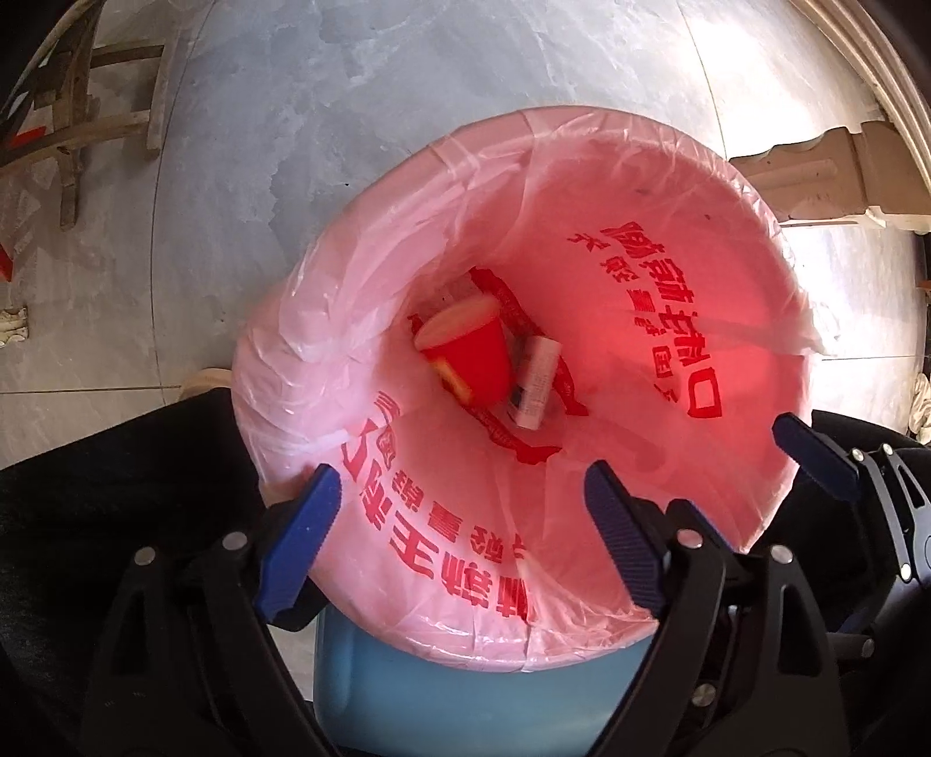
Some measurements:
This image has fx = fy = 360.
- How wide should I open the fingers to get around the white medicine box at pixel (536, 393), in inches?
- 1.3 in or so.
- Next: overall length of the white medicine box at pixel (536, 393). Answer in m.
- around 0.085 m
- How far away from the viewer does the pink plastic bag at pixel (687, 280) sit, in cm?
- That's 17.9 cm.
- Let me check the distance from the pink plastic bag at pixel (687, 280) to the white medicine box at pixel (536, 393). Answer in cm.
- The distance is about 17.4 cm.
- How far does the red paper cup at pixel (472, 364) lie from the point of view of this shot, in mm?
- 314 mm.
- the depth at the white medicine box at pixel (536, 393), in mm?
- About 322 mm.
